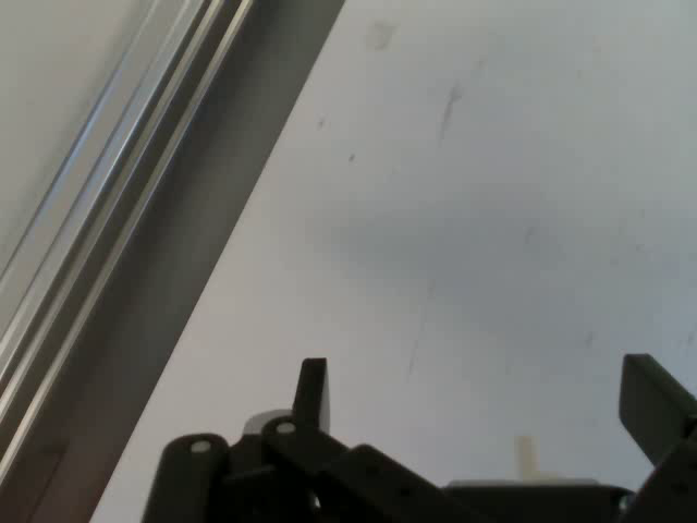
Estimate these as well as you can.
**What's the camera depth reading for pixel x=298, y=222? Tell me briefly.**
It's 42.3 centimetres away.

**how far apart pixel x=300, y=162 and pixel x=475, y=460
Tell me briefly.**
Around 21.7 centimetres, point to point.

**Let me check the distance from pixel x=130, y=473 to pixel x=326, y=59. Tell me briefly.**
About 29.9 centimetres.

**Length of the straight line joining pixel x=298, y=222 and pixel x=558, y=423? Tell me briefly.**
Estimated: 19.6 centimetres.

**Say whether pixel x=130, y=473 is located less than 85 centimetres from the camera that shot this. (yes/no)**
Yes.

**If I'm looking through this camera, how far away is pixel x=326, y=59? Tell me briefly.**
Roughly 45.3 centimetres.

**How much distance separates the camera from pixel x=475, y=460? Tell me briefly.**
Approximately 33.9 centimetres.

